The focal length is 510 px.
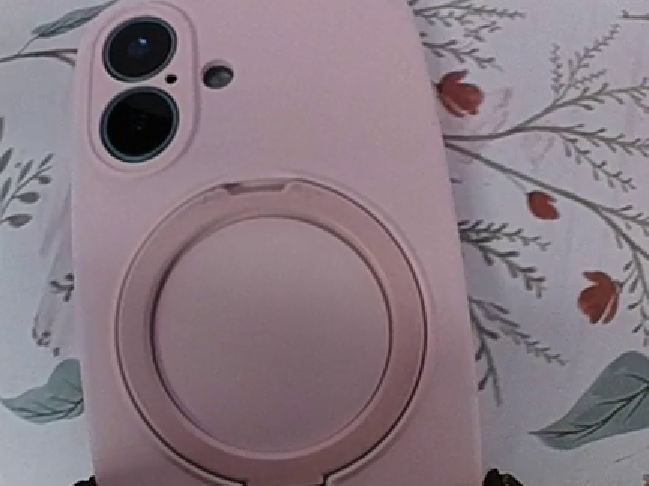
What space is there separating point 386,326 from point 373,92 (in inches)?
1.77

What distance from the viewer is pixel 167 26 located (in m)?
0.099

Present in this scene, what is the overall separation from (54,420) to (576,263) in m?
0.126

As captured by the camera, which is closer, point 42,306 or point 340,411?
point 340,411

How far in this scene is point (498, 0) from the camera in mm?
114

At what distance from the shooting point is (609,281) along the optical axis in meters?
0.104

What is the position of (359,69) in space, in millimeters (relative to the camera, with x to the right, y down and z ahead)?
(7, -34, 98)

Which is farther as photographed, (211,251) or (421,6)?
(421,6)

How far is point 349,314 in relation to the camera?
90 mm

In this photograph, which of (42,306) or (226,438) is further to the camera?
(42,306)

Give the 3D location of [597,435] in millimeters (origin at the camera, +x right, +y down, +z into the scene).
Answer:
(62, 43, 100)

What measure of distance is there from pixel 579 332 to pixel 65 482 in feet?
0.409

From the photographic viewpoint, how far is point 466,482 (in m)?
0.087

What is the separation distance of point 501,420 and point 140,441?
0.074 meters

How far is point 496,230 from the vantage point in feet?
0.351

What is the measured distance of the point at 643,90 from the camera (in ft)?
0.360

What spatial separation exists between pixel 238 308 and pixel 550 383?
0.069m

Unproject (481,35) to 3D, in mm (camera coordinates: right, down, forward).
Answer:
(38, -50, 113)

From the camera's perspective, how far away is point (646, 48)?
0.111 metres

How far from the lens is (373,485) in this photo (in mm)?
85

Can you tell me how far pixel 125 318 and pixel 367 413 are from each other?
0.154ft
